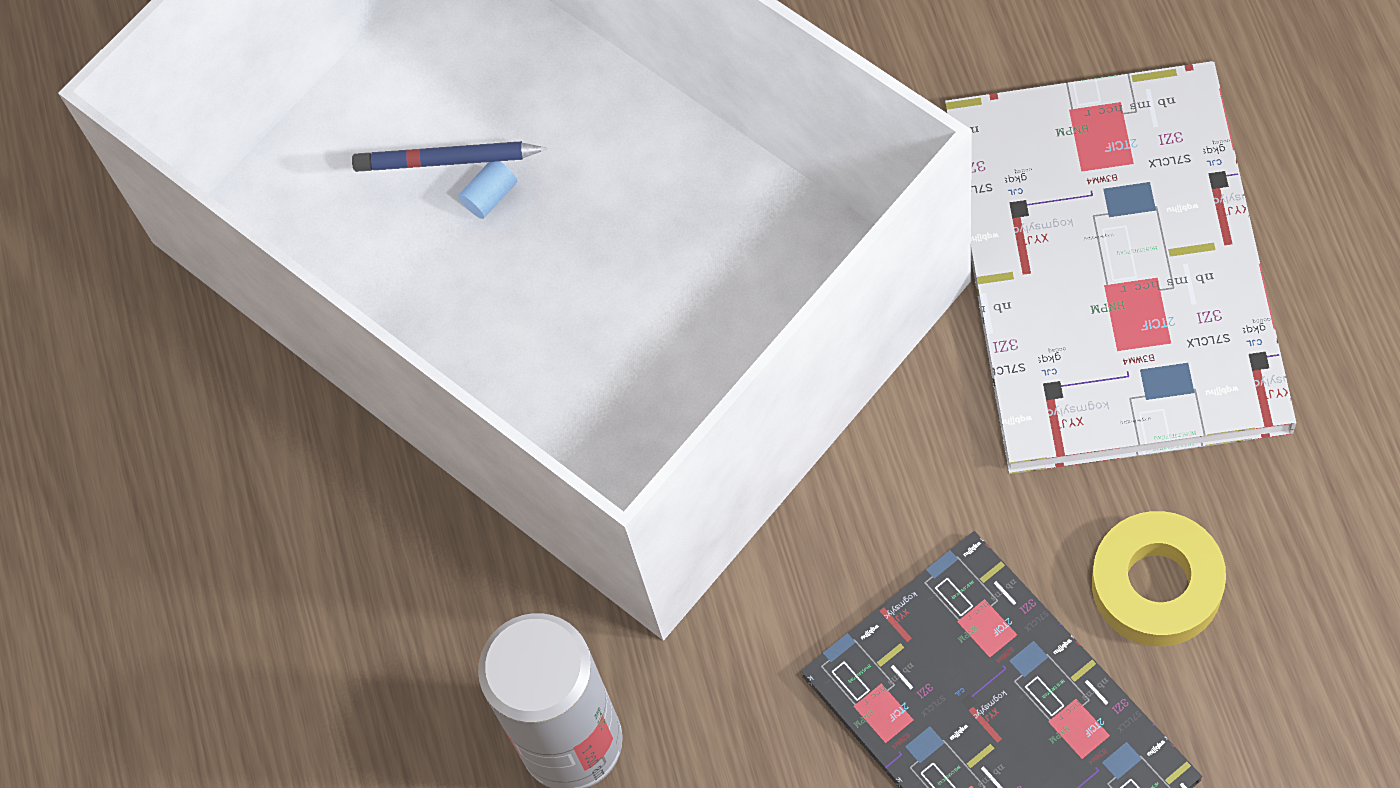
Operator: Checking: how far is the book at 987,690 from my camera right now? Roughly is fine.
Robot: About 1.3 m
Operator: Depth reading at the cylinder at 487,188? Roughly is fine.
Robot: About 1.4 m
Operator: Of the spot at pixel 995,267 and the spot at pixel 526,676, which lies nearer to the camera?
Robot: The spot at pixel 526,676
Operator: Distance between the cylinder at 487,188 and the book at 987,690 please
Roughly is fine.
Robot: About 0.4 m
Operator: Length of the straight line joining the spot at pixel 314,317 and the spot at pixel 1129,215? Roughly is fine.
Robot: About 0.4 m
